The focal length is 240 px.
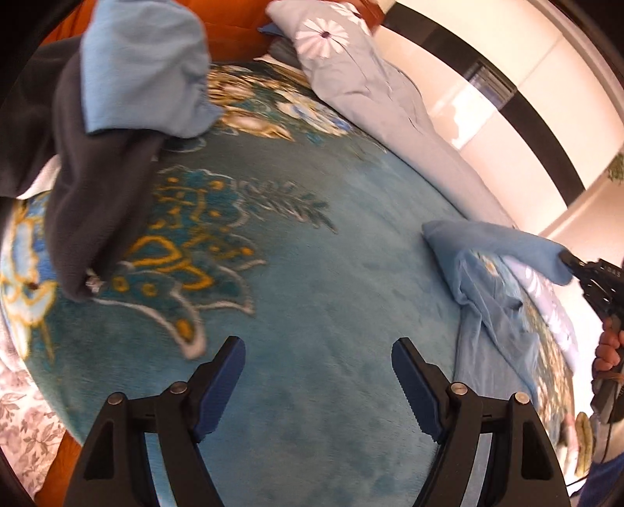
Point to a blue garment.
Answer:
[144,66]

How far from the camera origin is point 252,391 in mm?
114

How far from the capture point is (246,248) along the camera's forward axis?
0.16 metres

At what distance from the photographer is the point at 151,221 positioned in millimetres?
134

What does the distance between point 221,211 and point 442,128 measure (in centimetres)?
180.9

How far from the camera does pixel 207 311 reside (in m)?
0.13

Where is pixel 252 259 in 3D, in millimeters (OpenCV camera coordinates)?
(-44, -9, 161)

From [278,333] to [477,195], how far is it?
0.72 meters

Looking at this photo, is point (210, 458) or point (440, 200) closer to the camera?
point (210, 458)

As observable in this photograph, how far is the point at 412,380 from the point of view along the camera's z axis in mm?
86

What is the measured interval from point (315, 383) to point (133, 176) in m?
0.17

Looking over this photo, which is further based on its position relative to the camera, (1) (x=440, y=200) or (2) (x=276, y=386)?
(1) (x=440, y=200)

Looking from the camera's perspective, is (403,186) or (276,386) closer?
(276,386)

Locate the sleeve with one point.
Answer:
(495, 242)

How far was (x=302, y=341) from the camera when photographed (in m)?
0.15

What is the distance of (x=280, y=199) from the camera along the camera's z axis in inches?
8.46

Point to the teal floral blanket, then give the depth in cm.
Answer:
(312, 312), 16.2 cm

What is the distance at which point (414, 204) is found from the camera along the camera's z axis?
1.252 feet

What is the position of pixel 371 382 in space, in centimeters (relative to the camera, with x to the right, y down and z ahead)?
(3.8, 7.6, 15.2)

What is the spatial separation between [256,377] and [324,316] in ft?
0.21
